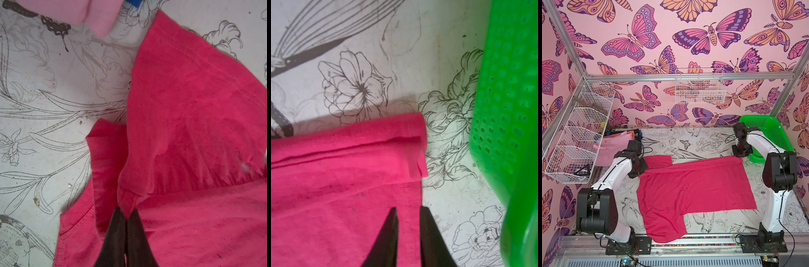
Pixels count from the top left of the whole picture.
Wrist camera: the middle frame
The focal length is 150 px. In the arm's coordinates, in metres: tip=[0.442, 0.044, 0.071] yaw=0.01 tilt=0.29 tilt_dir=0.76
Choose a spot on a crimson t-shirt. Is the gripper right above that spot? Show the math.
Crimson t-shirt: at (304, 196)
Where the gripper would land: (401, 177)
Gap right in the picture ≈ -0.083 m
Gap up in the picture ≈ -0.010 m
Picture right, in the arm's axes = (cos(yaw), sin(yaw)) = (cos(0.01), sin(0.01)) = (1.000, 0.010)
Picture up, in the arm's axes = (-sin(yaw), cos(yaw)) = (-0.010, 1.000)
Move = gap right × picture right + gap up × picture up = -0.083 × (1.000, 0.010) + (-0.010) × (-0.010, 1.000) = (-0.083, -0.011) m
Target = tip + move = (0.442, 0.044) + (-0.083, -0.011) = (0.359, 0.033) m
Distance to move = √((-0.083)² + (-0.011)²) = 0.084 m
Lined up (within 0.02 m)? 0.084 ≥ 0.02, so no
